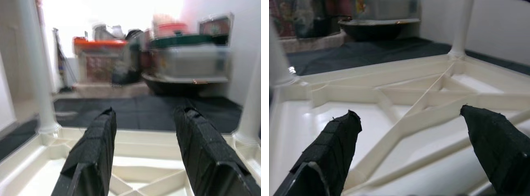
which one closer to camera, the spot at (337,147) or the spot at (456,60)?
The spot at (337,147).
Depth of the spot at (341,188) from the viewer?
About 7.5 cm.
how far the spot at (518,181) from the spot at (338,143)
About 7.3 cm.
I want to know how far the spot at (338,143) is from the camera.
About 7.1 cm.
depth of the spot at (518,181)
About 6.2 cm.
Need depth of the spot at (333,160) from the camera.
About 6.6 cm.
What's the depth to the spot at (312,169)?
About 5.8 cm.
